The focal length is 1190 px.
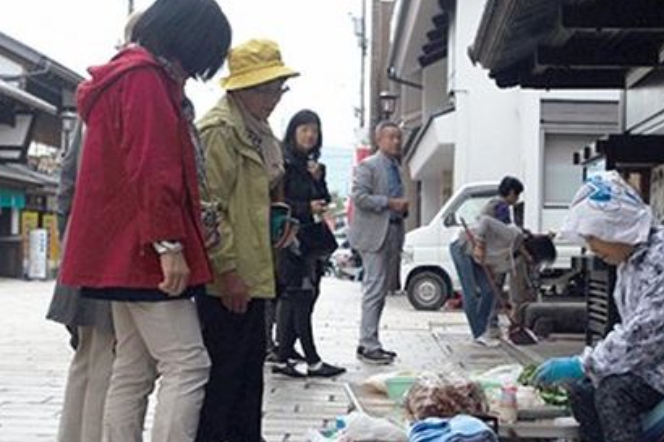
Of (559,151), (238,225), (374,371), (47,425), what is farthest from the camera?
(559,151)

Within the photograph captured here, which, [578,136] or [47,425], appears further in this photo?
[578,136]

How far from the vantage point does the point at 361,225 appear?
975 cm

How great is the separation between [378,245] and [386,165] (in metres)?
0.67

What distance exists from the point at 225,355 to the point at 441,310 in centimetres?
1290

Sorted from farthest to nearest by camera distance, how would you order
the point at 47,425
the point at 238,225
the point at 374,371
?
1. the point at 374,371
2. the point at 47,425
3. the point at 238,225

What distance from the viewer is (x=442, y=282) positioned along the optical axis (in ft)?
58.5

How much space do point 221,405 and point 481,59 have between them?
19.4ft

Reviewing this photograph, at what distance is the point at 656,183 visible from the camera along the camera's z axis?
395 inches

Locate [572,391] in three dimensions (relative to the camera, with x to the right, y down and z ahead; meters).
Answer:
(0.96, 0.68, 4.67)

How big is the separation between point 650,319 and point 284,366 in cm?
496

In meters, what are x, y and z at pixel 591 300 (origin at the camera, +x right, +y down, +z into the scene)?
(2.34, 0.72, 10.58)

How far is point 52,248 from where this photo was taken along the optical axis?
3427 centimetres

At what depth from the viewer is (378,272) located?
9.82 meters

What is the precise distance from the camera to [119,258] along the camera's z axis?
409 cm

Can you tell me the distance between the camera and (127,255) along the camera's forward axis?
161 inches

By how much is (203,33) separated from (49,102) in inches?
1391

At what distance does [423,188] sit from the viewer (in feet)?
109

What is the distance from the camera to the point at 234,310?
481 cm

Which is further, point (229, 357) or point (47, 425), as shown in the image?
point (47, 425)

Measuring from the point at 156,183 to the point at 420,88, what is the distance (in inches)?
1080

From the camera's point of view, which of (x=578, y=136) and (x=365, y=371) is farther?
(x=578, y=136)

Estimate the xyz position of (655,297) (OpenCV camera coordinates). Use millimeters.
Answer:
(1216, 287, 4400)
